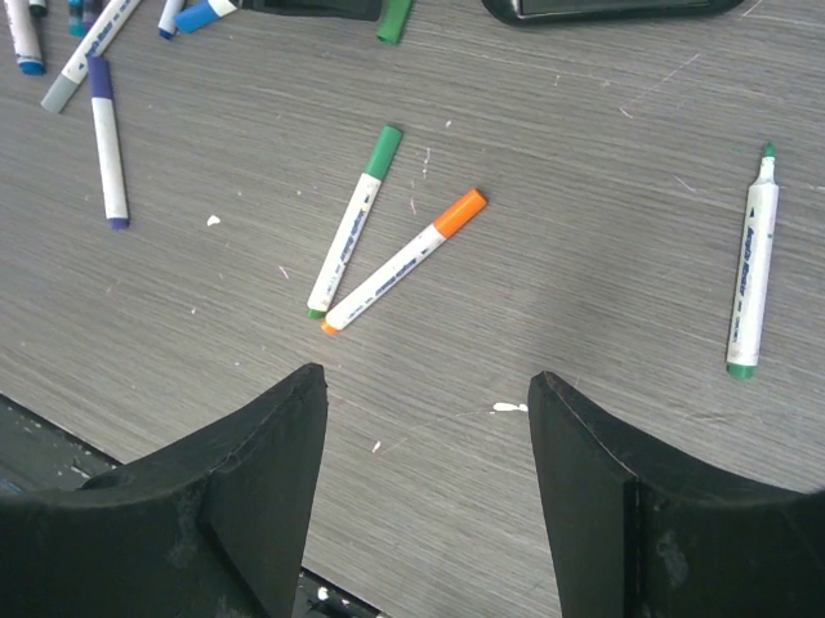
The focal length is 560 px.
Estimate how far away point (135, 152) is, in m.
0.391
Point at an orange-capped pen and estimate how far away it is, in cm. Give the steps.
Position in the image: (472, 202)
Edges: (324, 330), (481, 194)
Size in pixels = √((481 - 324)² + (330 - 194)²) = 208 px
Physical size ≈ 12.3 cm
Depth = focal length × physical size / size in pixels = 560 × 12.3 / 208 = 33.1 cm
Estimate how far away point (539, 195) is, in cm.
30.2
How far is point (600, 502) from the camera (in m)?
0.085
